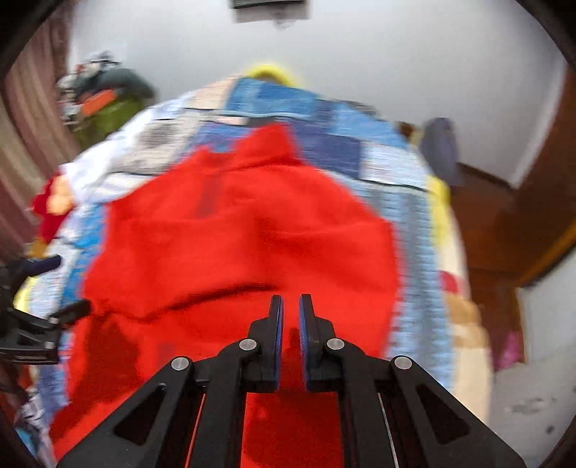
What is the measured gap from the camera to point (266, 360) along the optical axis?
0.074 meters

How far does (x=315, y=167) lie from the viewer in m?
0.355

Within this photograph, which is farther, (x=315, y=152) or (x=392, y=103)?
(x=392, y=103)

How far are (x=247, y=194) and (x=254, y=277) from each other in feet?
0.362

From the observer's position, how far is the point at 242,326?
20.3cm

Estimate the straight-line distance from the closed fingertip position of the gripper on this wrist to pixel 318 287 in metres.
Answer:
0.090

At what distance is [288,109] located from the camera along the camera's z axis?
0.503m

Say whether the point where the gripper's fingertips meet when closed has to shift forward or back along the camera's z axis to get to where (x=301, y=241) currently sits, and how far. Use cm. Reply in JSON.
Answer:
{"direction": "forward", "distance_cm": 10.7}

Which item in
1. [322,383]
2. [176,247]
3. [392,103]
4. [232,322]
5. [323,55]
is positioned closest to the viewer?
[322,383]

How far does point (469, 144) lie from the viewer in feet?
3.591

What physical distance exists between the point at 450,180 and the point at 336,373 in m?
1.408

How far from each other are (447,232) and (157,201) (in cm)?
51.7

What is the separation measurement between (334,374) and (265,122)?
22.23 inches

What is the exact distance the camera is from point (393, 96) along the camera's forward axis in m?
1.025

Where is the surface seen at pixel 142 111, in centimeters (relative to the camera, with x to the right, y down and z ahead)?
(-115.2, -101.9, 120.2)

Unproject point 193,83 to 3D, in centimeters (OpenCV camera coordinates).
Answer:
(-65.8, -108.3, 110.7)

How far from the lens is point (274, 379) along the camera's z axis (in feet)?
0.216

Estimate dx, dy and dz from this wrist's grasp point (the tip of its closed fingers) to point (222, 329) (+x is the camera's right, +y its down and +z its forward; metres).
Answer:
(-0.069, 0.050, 0.074)

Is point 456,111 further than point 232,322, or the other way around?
point 456,111

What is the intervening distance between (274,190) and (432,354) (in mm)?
266

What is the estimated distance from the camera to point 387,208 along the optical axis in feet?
1.027

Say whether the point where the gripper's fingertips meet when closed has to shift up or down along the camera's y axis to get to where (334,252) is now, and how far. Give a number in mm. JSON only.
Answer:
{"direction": "up", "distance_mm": 26}

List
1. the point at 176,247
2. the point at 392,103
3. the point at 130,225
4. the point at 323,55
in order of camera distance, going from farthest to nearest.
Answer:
the point at 392,103, the point at 323,55, the point at 130,225, the point at 176,247

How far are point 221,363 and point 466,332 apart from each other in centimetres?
28.6

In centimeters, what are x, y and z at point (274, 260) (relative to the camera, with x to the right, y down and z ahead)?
(-1.7, 1.8, 23.6)

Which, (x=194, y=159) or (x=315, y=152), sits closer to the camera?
(x=194, y=159)

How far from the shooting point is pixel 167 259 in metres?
0.259
